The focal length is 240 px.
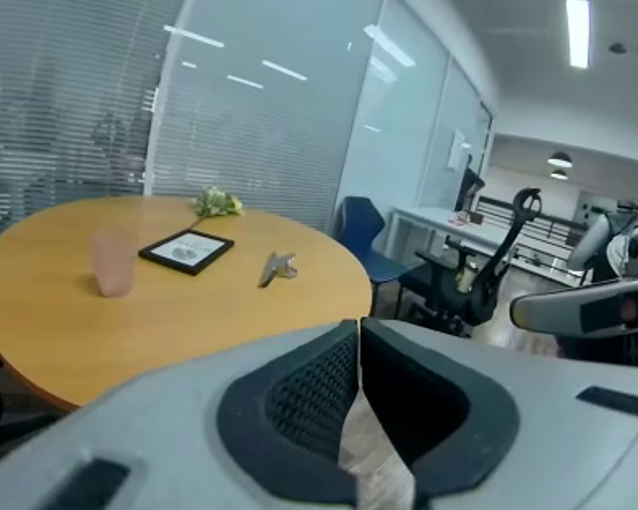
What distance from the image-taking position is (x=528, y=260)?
11.212ft

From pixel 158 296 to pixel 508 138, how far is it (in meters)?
4.805

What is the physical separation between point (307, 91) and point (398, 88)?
829mm

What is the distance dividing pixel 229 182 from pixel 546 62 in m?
4.504

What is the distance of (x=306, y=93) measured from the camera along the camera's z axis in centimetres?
111.4

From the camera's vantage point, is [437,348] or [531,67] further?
[531,67]

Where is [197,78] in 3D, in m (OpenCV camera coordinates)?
(-0.538, -0.702, 0.810)

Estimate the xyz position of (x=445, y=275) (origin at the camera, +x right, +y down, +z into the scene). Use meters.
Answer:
(0.715, 0.139, 1.310)

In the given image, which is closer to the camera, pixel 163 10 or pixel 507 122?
pixel 163 10

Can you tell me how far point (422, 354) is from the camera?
0.265ft

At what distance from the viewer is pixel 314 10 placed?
0.884 m

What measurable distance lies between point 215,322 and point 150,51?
1.031 meters

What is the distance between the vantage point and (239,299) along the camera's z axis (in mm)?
478

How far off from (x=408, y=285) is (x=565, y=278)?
3827mm

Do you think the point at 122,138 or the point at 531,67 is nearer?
the point at 122,138

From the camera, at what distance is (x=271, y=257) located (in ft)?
2.217

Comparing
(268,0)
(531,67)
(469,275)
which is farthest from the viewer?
(531,67)

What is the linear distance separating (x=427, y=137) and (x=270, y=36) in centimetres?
166.9

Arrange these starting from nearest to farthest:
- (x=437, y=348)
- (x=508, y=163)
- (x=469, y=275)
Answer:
(x=437, y=348) → (x=469, y=275) → (x=508, y=163)

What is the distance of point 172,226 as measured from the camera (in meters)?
0.703

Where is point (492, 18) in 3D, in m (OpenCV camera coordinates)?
(1.992, -2.639, 1.549)

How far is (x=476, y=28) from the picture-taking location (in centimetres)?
170.3

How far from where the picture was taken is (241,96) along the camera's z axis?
950 millimetres
